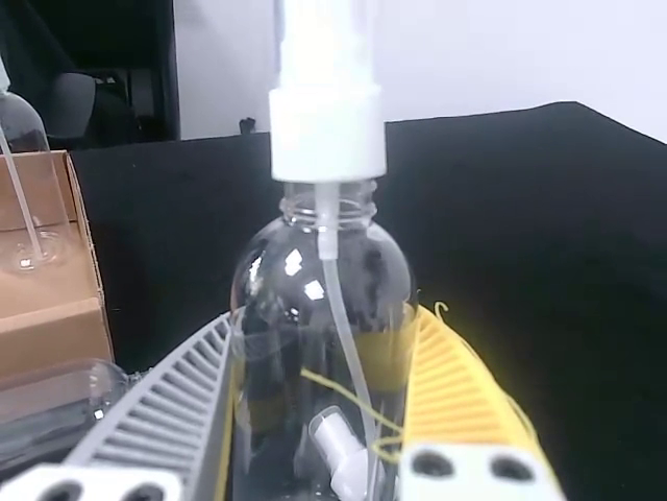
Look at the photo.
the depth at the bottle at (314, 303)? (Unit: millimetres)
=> Looks like 95 millimetres.
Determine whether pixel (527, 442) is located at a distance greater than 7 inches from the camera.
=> nope
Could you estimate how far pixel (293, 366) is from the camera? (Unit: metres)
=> It's roughly 0.100 metres from the lens.
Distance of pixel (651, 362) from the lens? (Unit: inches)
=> 11.4 inches.
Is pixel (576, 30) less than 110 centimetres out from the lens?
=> yep
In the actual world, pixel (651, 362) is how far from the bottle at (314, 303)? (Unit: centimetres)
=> About 28.7 centimetres apart.
